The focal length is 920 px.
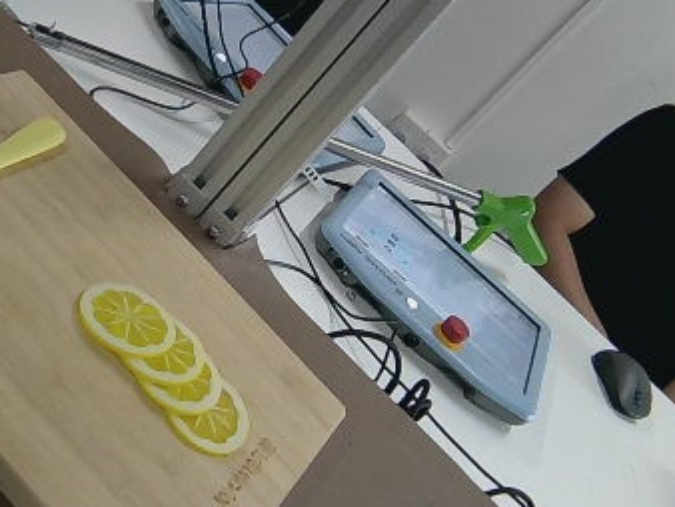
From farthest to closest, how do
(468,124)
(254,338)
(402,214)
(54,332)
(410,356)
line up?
1. (468,124)
2. (402,214)
3. (410,356)
4. (254,338)
5. (54,332)

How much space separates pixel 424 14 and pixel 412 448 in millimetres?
304

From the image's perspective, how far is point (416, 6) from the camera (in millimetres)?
571

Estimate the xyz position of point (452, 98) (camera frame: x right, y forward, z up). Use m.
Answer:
(0.311, 2.572, 0.425)

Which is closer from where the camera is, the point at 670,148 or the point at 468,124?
the point at 670,148

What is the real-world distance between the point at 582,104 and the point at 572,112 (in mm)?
33

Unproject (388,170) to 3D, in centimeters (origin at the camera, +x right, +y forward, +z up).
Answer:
(5.8, 108.8, 9.7)

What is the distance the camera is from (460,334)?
3.166 feet

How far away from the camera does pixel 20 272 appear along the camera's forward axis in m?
0.501

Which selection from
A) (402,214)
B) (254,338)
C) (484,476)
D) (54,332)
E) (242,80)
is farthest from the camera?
(402,214)

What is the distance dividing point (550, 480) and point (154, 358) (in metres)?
0.599

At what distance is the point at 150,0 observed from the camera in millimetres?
1129

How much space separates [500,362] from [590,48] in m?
1.595

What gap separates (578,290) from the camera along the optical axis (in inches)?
64.44

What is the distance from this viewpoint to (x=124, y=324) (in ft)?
1.705

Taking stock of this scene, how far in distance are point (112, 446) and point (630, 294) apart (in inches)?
55.00

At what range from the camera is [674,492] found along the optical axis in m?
1.171

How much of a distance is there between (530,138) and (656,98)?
1.052ft

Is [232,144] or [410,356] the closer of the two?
[232,144]

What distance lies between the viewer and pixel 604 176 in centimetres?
169.2

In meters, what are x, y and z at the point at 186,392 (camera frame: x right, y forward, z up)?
(-0.085, 0.515, -0.078)

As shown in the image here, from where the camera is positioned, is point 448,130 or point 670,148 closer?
point 670,148

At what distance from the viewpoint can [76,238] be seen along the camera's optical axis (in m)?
0.551
